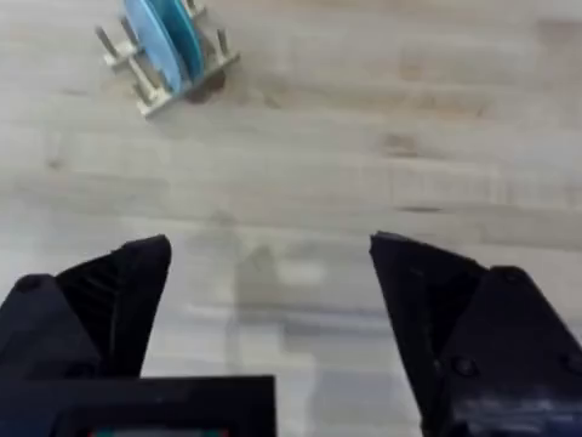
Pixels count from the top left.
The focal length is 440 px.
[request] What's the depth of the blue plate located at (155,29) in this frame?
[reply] around 38.9 cm
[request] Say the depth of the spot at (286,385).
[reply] around 46.7 cm
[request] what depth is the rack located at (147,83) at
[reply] around 48.1 cm
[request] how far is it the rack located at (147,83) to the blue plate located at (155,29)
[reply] around 10.1 cm
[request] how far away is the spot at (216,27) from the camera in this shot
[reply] around 50.4 cm
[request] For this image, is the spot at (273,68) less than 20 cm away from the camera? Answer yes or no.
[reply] no
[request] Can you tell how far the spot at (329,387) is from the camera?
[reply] around 47.0 cm
